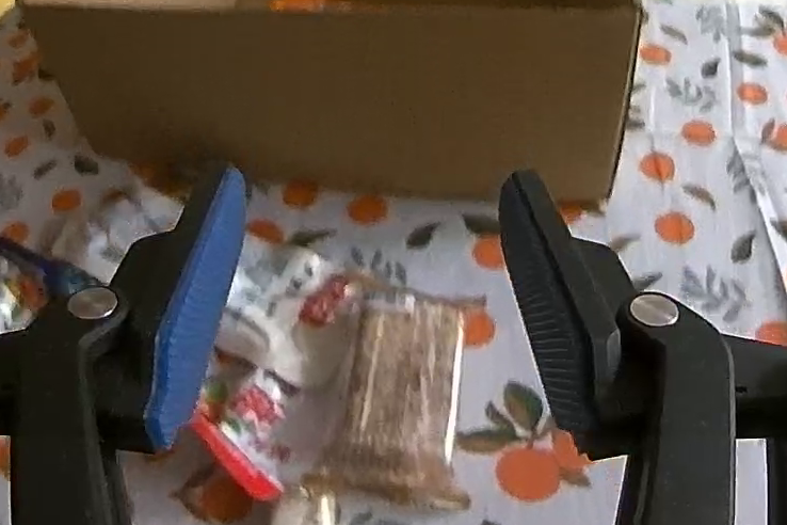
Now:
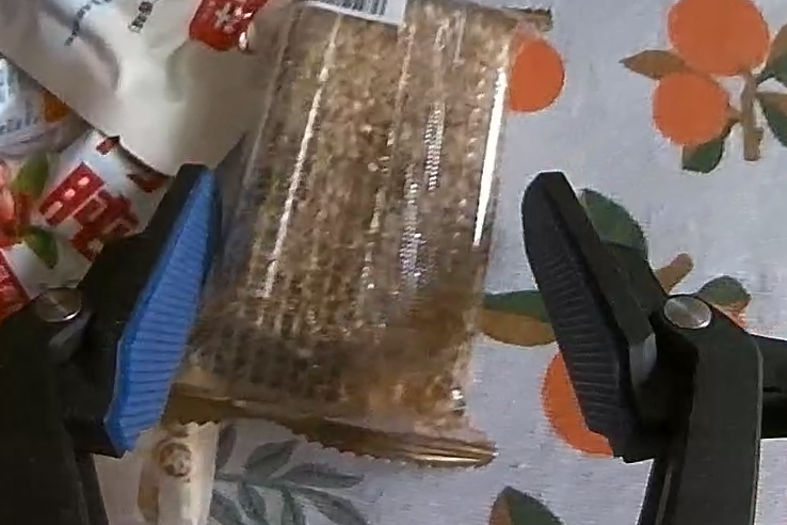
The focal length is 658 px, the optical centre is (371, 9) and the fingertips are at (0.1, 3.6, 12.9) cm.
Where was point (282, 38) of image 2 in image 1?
[353, 321]
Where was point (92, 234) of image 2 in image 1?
[262, 417]
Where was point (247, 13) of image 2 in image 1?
[329, 306]
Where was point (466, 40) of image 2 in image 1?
[443, 315]
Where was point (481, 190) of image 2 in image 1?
[453, 383]
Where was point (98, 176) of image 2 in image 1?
[264, 390]
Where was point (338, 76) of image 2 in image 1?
[385, 336]
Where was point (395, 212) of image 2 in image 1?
[416, 392]
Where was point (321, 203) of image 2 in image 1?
[382, 389]
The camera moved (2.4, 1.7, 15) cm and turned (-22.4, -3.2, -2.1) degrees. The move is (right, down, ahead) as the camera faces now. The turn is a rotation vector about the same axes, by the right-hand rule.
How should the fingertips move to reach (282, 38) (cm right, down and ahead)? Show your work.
In image 1: (353, 321)
Lens distortion: noticeable, but triangulation still works here
Without the rotation = (353, 321) rotated by (22.4, 3.2, 2.1) degrees = (384, 43)
Disparity in x = 384 - 282 = 102 px
Pixels from centre = 384 - 371 = 13 px
Depth = (focal length · move right - pixels from centre · move ahead) / disparity = (658 · 2.4 - 13 · 15) / 102 = (1579.2 - 195) / 102 = 1384.2 / 102 = 13.6 cm
Right of the camera = (x - centre x) · depth / focal length = (282 - 371) · 13.6 / 658 = -1.8 cm
Down from the camera = (y - centre y) · depth / focal length = (38 - 9) · 13.6 / 658 = 0.6 cm
Offset = (right, down, depth) - fingertips = (-1.8, 0.6, 13.6) - (0.1, 3.6, 12.9) = (-1.9, -3.0, 0.7) cm
Between the fingers? no
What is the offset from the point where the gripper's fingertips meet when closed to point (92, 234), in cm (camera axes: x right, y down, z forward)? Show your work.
In image 1: (262, 417)
Lens distortion: noticeable, but triangulation still works here
Without the rotation = (262, 417) rotated by (22.4, 3.2, 2.1) degrees = (304, 113)
Disparity in x = 304 - 92 = 212 px
Pixels from centre = 304 - 371 = -67 px
Depth = (focal length · move right - pixels from centre · move ahead) / disparity = (658 · 2.4 - (-67) · 15) / 212 = (1579.2 - (-1005)) / 212 = 2584.2 / 212 = 12.2 cm
Right of the camera ≈ -5.8 cm
Down from the camera ≈ 4.7 cm
Offset = (right, down, depth) - fingertips = (-5.8, 4.7, 12.2) - (0.1, 3.6, 12.9) = (-5.9, 1.1, -0.7) cm
Between the fingers? no
